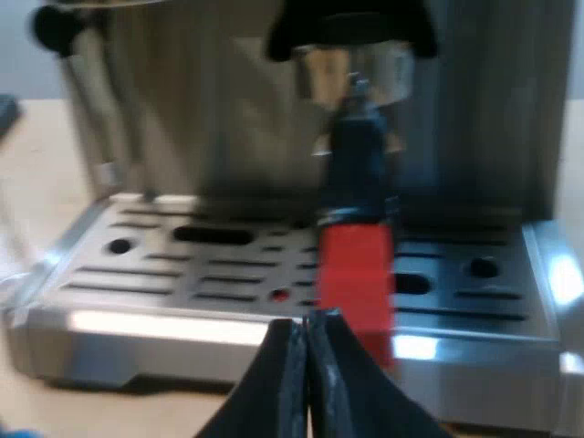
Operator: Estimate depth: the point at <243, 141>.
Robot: Roughly 36.4 cm.
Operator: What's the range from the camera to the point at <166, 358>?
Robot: Roughly 30.2 cm.
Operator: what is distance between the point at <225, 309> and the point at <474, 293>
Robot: Roughly 13.4 cm.
